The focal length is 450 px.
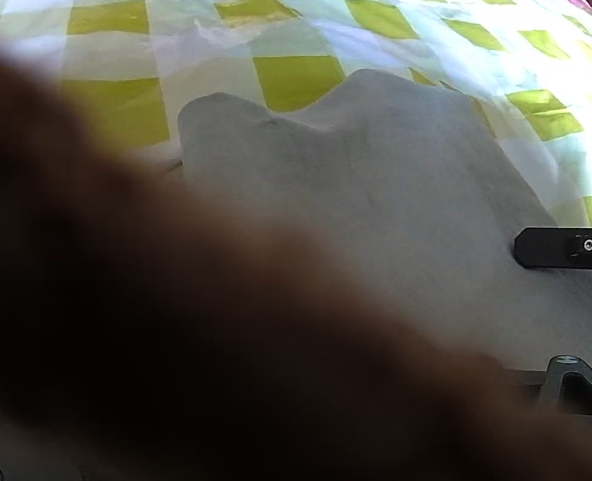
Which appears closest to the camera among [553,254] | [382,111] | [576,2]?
[553,254]

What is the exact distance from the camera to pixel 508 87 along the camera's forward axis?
1.112ft

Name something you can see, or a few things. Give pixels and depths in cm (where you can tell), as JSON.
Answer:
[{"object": "blurred brown sleeve", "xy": [82, 259]}, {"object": "green-and-white checked quilt", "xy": [263, 5], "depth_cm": 31.7}]

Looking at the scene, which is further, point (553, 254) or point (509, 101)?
point (509, 101)

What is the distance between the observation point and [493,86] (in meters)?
0.331

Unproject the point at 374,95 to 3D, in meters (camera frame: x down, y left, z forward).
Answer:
(-0.075, -0.041, 0.224)

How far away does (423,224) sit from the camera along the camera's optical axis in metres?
0.187

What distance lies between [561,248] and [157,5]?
302mm

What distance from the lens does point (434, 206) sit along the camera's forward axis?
19.3cm

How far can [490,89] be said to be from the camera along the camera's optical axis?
32.7 cm

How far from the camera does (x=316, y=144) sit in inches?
7.46

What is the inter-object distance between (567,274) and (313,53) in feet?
0.641

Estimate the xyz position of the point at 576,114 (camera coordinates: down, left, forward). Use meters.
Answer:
(-0.108, -0.254, 0.337)

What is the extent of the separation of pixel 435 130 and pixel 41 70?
8.61 inches

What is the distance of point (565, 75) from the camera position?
38.2 centimetres

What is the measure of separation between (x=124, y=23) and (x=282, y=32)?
108mm

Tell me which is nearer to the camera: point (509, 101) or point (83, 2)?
point (83, 2)

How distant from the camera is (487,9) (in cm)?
44.6
